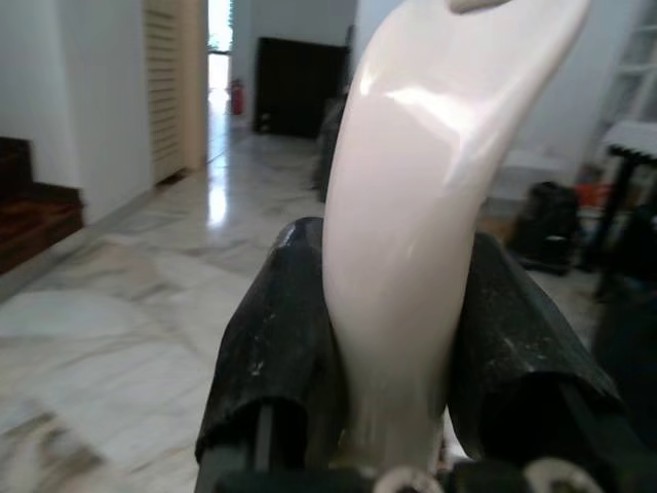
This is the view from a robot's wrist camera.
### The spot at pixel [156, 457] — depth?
roughly 879 mm

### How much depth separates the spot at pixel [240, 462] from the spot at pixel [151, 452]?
roughly 801 mm

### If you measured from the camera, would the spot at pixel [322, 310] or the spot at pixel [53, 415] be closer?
the spot at pixel [322, 310]

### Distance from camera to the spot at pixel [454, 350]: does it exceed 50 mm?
yes

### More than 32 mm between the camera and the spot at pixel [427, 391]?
yes

